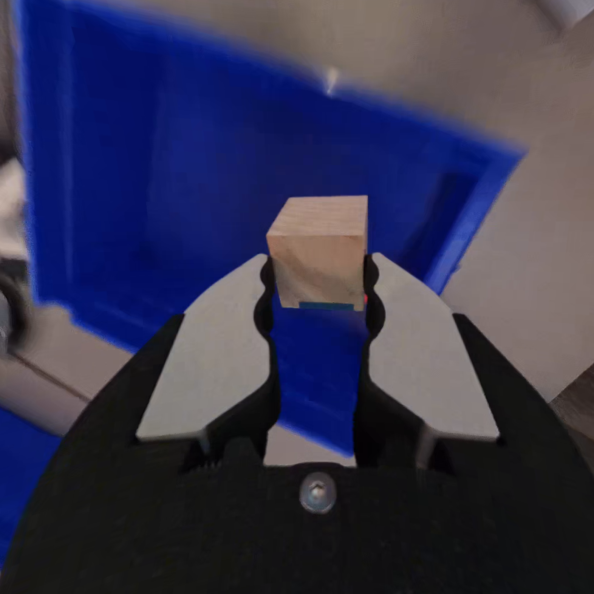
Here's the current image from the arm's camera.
> In this picture, how far from the camera is the spot at pixel x=106, y=267? [cm] No need to be exact. Answer in a sentence.
In camera coordinates, the spot at pixel x=106, y=267 has a depth of 31cm.
> Say the depth of the spot at pixel x=436, y=331. [cm] No need to be exact. Answer in a sentence.
The camera is separated from the spot at pixel x=436, y=331 by 8cm.
> Q: distance between the spot at pixel x=40, y=15 and the spot at pixel x=154, y=86? [cm] No need to be exact. Answer in a sentence.
The actual distance between the spot at pixel x=40, y=15 and the spot at pixel x=154, y=86 is close to 9cm.
> How far is the spot at pixel x=397, y=99 from me, looking through this camera? [cm] No need to be exact. Answer in a sentence.
The spot at pixel x=397, y=99 has a depth from the camera of 21cm.
> At what distance from the camera does the spot at pixel x=154, y=86 appear? [cm] No need to be exact. Answer in a sentence.
The spot at pixel x=154, y=86 lies at roughly 26cm from the camera.
> distance from camera to the spot at pixel x=40, y=15? [cm] No need to be exact. Answer in a sentence.
Relative to the camera, the spot at pixel x=40, y=15 sits at a depth of 18cm.
> Out of the spot at pixel x=275, y=210 and the spot at pixel x=169, y=409, which is closer in? Answer in a sentence.
When the spot at pixel x=275, y=210 and the spot at pixel x=169, y=409 are compared by distance to the camera, the closer is the spot at pixel x=169, y=409.
> Any idea how far the spot at pixel x=106, y=267 is from the spot at pixel x=397, y=99? [cm] No need to be exact. Answer in a sentence.
In the real scene, the spot at pixel x=106, y=267 and the spot at pixel x=397, y=99 are separated by 30cm, point to point.
